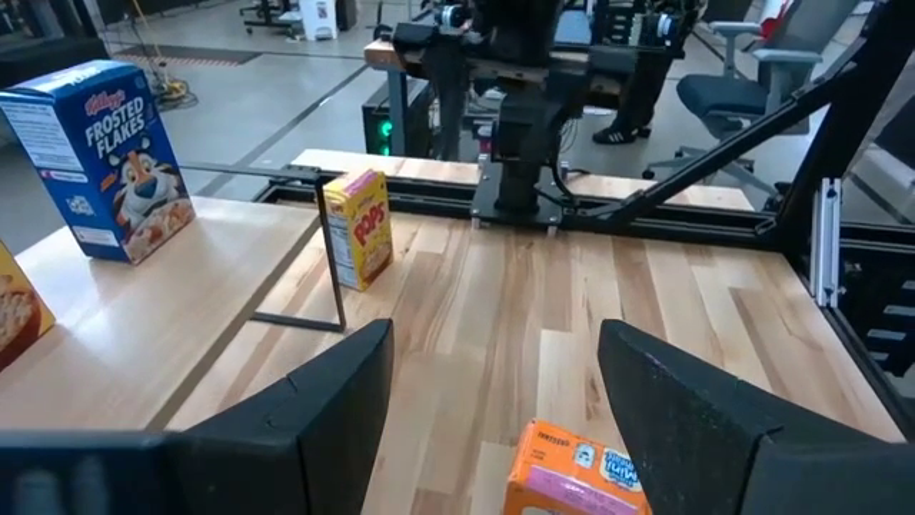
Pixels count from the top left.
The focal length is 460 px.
Operator: Give the lateral move that would center the gripper on the orange box at pixel (574,478).
[1] left: 4.8 centimeters
[2] right: 4.8 centimeters
Robot: [2] right: 4.8 centimeters
Operator: To center the gripper on the yellow box at pixel (26,319), go left or right?
[1] left
[2] right
Robot: [1] left
Operator: How far ahead of the fingertips is the yellow box at pixel (26,319), measured along the gripper's pointing direction?
[1] 14.2 centimeters
[2] 29.0 centimeters
[3] 41.4 centimeters
[4] 20.3 centimeters
Robot: [1] 14.2 centimeters
Operator: from the fingertips, is the blue cereal box at pixel (83,119) under 70 centimeters away
[1] Yes
[2] No
Robot: [1] Yes
